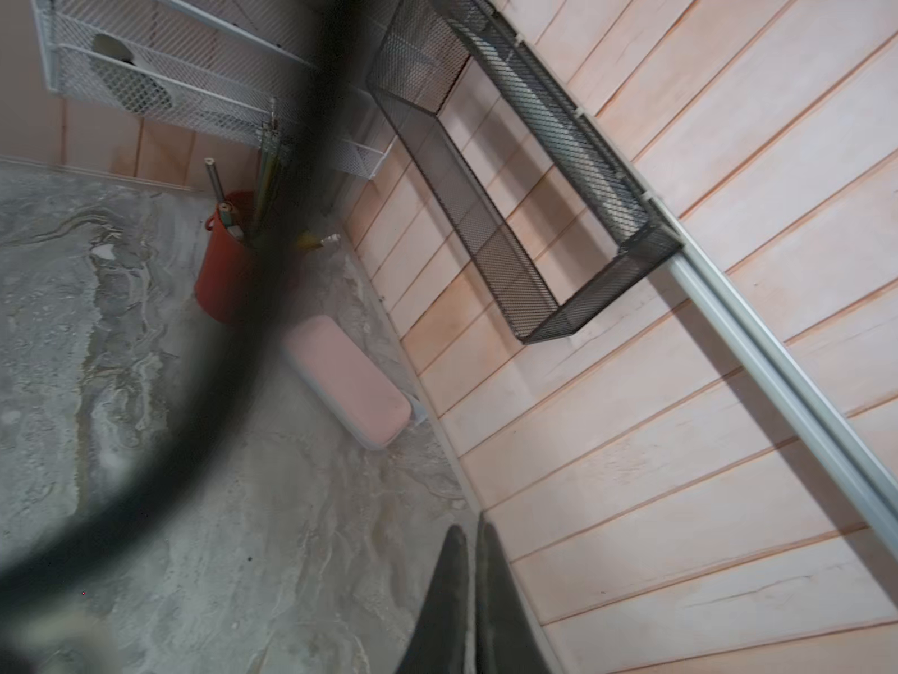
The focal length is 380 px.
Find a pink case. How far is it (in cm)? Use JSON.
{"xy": [366, 401], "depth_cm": 44.8}
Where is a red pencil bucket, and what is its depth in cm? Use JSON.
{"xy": [224, 277], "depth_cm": 39.6}
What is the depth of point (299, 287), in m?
0.528
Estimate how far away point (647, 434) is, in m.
0.408
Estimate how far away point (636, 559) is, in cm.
42.4
